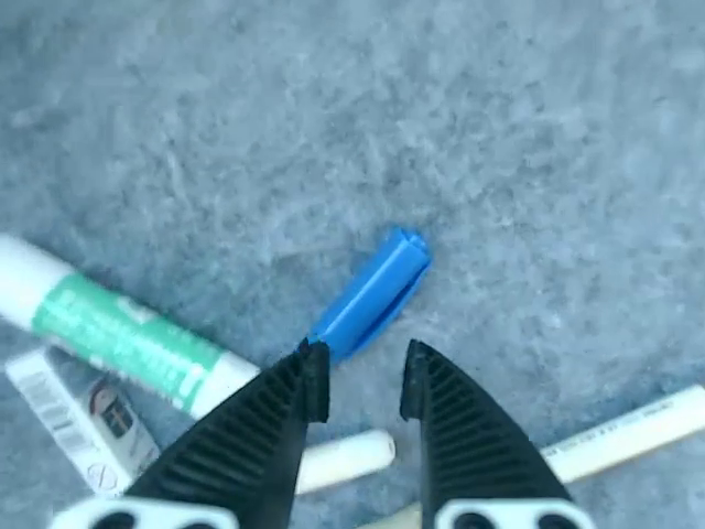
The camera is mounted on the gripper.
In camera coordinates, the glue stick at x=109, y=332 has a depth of 137 mm.
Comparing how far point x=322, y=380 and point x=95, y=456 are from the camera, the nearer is point x=322, y=380.
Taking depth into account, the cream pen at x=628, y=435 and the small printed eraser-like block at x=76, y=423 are 161 mm apart.
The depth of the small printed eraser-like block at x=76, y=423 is 149 mm.
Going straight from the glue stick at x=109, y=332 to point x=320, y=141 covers 78 mm.
